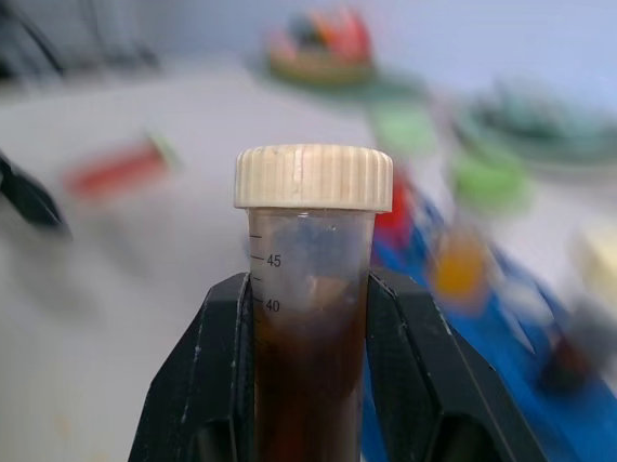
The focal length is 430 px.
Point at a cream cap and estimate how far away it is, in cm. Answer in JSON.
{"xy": [278, 176], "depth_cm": 8.3}
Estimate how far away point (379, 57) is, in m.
0.756
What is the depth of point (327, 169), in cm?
8.1
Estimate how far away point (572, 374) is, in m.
0.175
